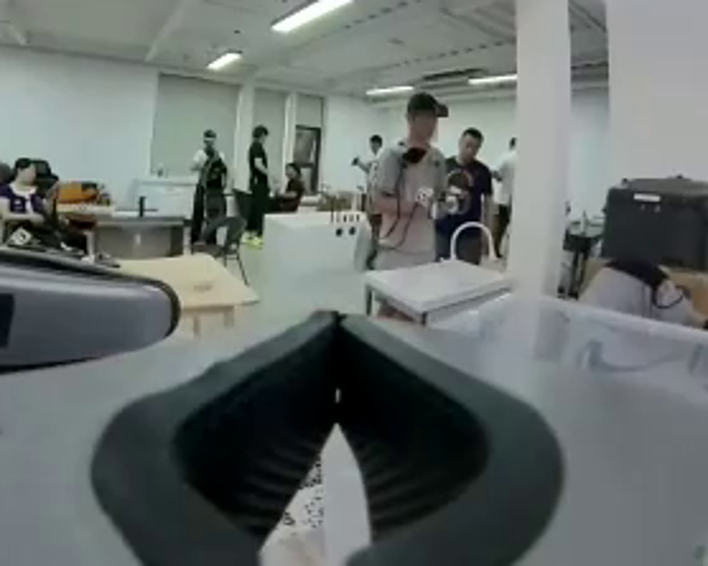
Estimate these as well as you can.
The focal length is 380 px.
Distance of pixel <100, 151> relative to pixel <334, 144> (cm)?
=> 341.8 centimetres
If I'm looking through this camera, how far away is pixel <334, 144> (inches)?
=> 210.9 inches
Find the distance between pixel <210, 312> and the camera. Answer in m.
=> 1.735 metres
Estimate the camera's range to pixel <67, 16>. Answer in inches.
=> 119.0 inches
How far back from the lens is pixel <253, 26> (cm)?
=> 357.0 centimetres
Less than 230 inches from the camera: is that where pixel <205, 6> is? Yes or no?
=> yes
